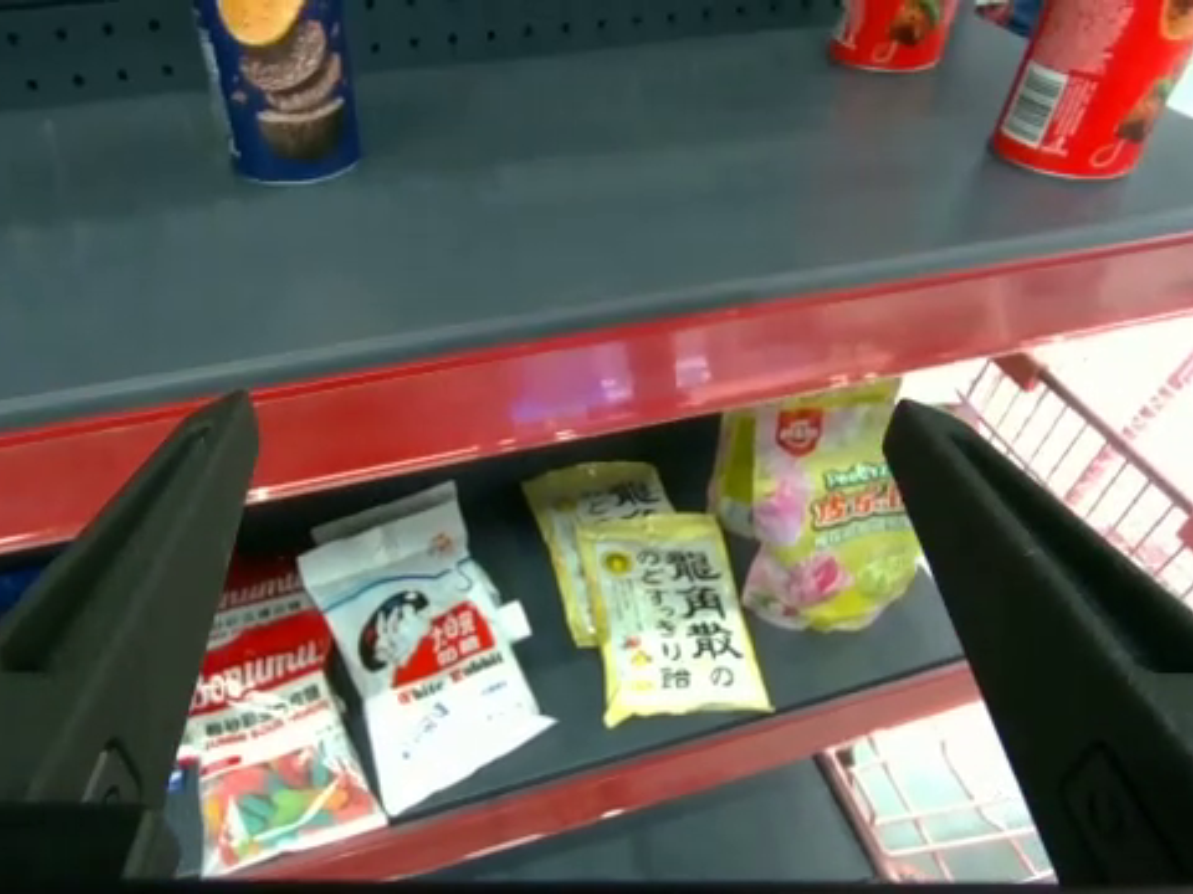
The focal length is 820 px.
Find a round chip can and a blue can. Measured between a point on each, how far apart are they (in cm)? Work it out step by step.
Round chip can: at (891, 38), depth ≈ 48.6 cm
Blue can: at (272, 38), depth ≈ 34.4 cm
Difference across the image ≈ 33.7 cm
Depth difference = 48.6 - 34.4 = 14.2 cm
Total distance = √(difference across the image² + depth difference²) = √(33.7² + 14.2²) = 36.6 cm
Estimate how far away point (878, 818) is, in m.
0.978
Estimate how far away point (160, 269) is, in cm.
33.8
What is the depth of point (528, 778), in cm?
60.2
